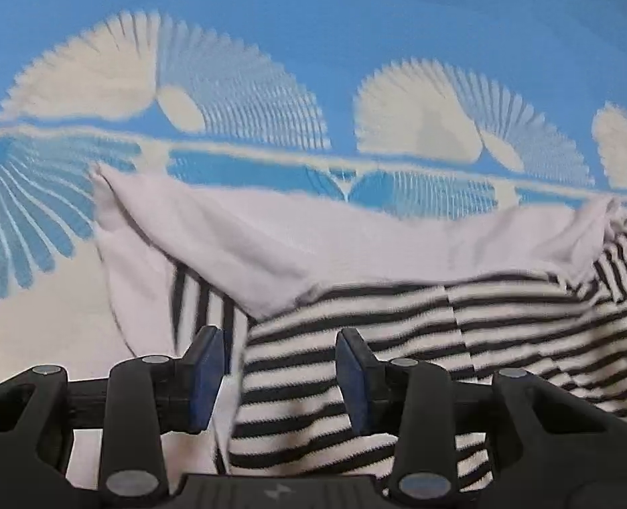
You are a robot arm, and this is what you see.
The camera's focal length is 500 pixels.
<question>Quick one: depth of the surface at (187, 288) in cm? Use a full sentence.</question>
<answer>Looking through the camera, the surface at (187, 288) is about 29.2 cm away.</answer>
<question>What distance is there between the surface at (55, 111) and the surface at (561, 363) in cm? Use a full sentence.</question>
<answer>The surface at (55, 111) and the surface at (561, 363) sit about 42.9 cm from each other.</answer>
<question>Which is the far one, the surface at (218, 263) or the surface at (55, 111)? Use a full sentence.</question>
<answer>From the camera's viewpoint, the farther of the surface at (218, 263) and the surface at (55, 111) is the surface at (55, 111).</answer>
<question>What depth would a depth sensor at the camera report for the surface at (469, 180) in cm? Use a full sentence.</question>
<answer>The camera sees the surface at (469, 180) at a depth of 42.7 cm.</answer>
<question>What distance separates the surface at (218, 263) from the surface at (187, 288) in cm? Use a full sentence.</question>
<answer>distance from the surface at (218, 263) to the surface at (187, 288) is roughly 2.5 cm</answer>
